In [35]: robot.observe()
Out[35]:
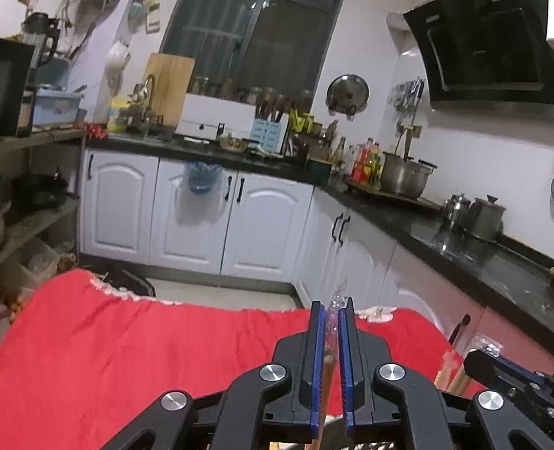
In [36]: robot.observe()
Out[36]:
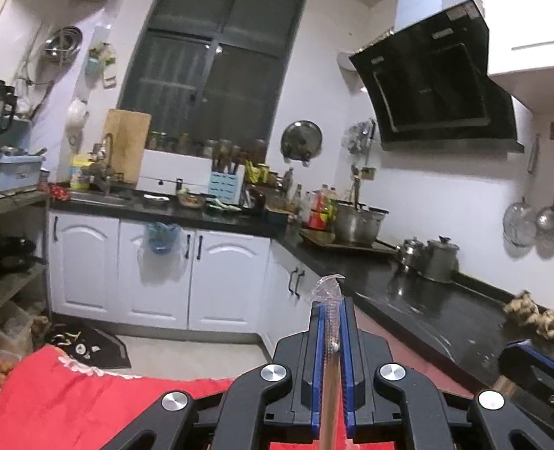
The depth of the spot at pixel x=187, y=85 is 2144mm.
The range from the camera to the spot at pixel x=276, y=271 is 1608mm.
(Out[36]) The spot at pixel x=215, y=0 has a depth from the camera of 2024mm.
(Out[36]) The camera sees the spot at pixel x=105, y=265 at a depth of 1506mm.
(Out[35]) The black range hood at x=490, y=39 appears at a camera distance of 917mm.
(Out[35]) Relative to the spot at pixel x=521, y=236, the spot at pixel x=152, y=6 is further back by 690mm.
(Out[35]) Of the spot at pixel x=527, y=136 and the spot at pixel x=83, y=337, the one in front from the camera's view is the spot at pixel x=83, y=337.
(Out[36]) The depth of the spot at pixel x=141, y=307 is 1613mm.
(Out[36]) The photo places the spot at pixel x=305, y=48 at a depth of 2159mm.
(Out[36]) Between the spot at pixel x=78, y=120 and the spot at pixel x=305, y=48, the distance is 1696mm.
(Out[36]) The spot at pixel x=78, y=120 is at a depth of 1610mm.
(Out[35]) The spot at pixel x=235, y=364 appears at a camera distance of 433mm.
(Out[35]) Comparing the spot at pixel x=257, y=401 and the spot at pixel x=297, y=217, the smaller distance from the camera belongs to the spot at pixel x=257, y=401.
